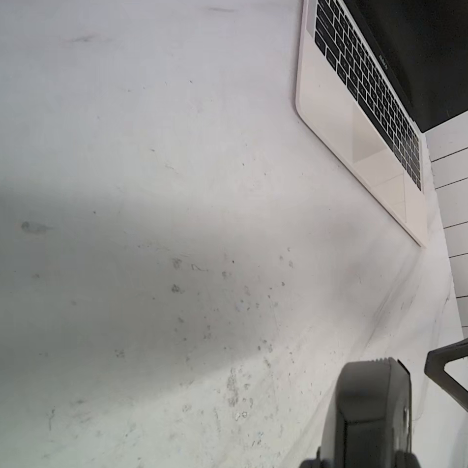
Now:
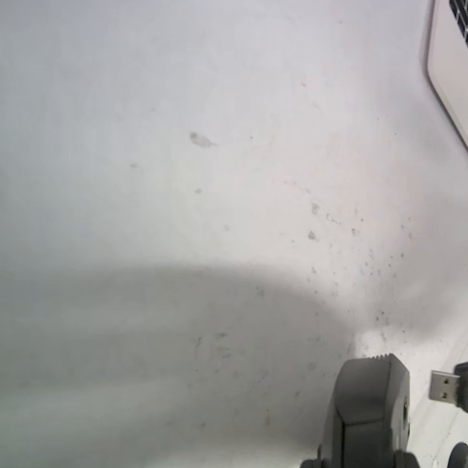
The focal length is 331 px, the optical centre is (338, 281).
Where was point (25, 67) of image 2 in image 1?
out of view
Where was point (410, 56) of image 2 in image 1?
[276, 98]
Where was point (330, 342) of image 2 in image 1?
[205, 381]
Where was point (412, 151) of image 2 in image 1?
[287, 186]
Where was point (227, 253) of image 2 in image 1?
[77, 326]
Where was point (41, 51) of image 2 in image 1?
out of view
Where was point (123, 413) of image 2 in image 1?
out of view
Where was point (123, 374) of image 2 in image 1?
out of view
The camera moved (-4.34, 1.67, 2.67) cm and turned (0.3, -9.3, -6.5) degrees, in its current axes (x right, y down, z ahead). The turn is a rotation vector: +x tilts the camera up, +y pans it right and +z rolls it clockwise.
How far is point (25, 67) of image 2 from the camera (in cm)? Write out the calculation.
In image 1: out of view, so can't triangulate
Estimated depth ≈ 8.3 cm
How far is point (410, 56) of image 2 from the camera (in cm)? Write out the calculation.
In image 1: (276, 98)
Lens distortion: small, but non-square pixels can throw off triangulation
Estimated depth ≈ 24.6 cm
